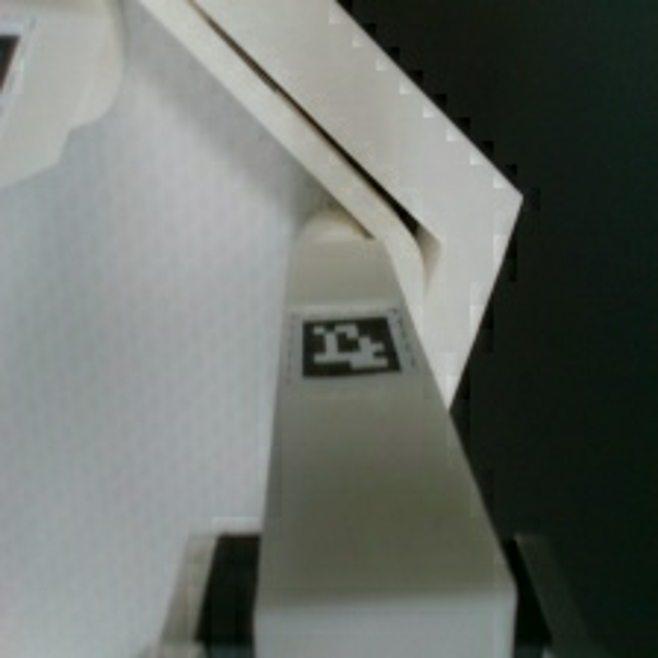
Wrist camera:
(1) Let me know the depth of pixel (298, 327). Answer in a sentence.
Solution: Looking through the camera, pixel (298, 327) is about 111 millimetres away.
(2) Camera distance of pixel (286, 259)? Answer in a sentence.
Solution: The distance between the lens and pixel (286, 259) is 181 millimetres.
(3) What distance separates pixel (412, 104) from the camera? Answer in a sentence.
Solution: Pixel (412, 104) is at a depth of 147 millimetres.
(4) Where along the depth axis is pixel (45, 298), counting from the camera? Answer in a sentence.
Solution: The camera is separated from pixel (45, 298) by 178 millimetres.
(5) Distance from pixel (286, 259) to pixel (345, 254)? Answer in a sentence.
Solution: A string stretched from pixel (345, 254) to pixel (286, 259) would measure 40 millimetres.
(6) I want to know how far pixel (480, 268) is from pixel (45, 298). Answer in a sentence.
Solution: Measured point to point, pixel (480, 268) and pixel (45, 298) are 161 millimetres apart.
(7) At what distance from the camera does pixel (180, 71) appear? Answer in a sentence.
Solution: The range from the camera to pixel (180, 71) is 167 millimetres.
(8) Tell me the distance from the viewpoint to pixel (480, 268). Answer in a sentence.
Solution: Pixel (480, 268) is at a depth of 157 millimetres.
